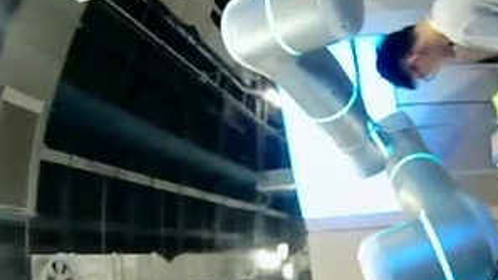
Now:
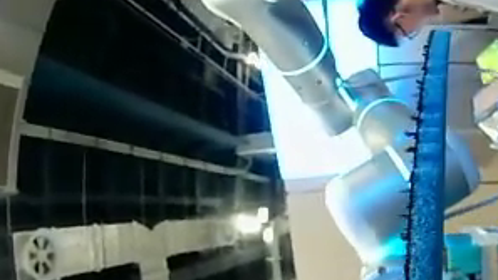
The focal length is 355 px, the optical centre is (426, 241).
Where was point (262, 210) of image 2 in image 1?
[282, 246]
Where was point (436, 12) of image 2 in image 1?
[452, 54]
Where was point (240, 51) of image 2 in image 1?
[258, 87]
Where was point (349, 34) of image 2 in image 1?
[371, 77]
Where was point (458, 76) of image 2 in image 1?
[475, 115]
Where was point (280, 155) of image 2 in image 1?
[300, 191]
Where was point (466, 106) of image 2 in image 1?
[484, 146]
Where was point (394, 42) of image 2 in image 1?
[412, 85]
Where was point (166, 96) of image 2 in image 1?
[187, 130]
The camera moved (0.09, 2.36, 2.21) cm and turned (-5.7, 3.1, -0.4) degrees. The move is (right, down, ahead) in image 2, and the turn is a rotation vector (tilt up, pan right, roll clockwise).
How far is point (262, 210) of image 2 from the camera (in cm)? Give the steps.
Same point in image 1: (282, 246)
Lens distortion: too large to triangulate
Depth by eye ≈ 587.2 cm
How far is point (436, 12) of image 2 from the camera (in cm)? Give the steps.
Same point in image 1: (452, 54)
Lens distortion: too large to triangulate
Depth by eye ≈ 102.4 cm
